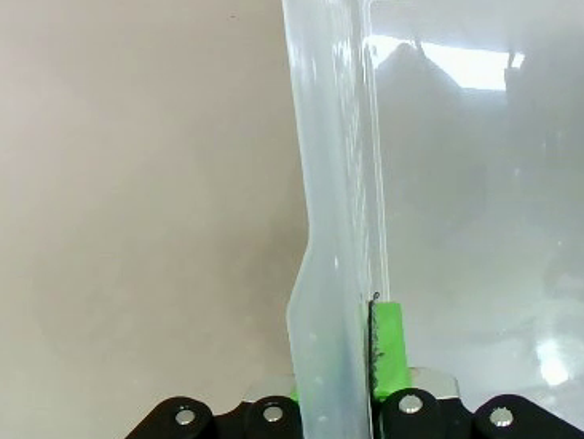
The distance from the camera to the spot at (484,51) is 16.6 centimeters.
Along the camera's viewing axis, the spot at (264,45) is 18.0 centimeters out.
The distance of the spot at (484,51) from the spot at (264,45) is about 7.0 centimeters.
From the lens, the spot at (276,339) is about 22.0 centimeters away.
Given the spot at (190,438) and the spot at (503,292), the farther one from the lens is the spot at (503,292).
